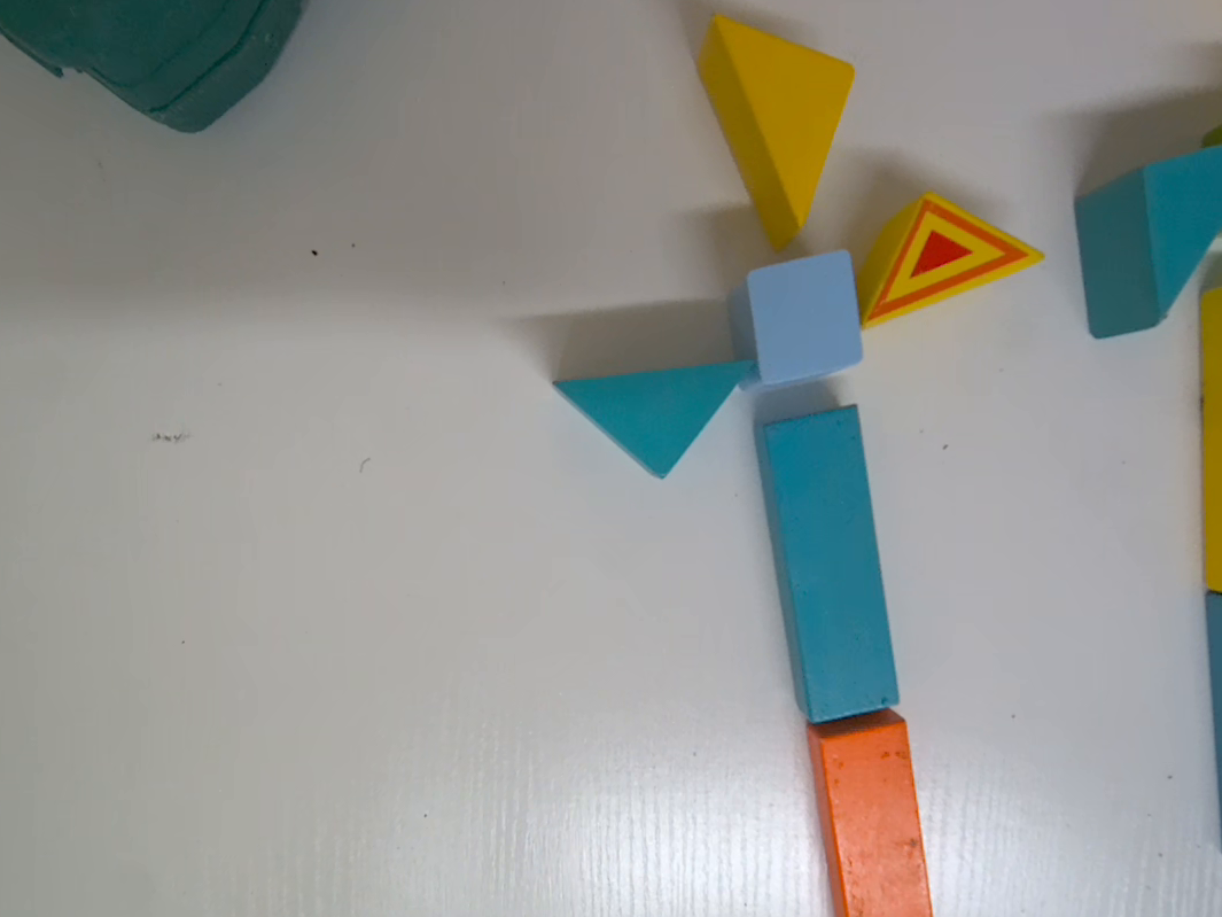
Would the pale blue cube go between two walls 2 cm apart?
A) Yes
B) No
B)
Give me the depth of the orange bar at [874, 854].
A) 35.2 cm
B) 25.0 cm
B)
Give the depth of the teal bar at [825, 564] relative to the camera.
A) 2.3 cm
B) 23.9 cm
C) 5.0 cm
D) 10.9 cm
B)
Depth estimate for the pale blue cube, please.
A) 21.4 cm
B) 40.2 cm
A)
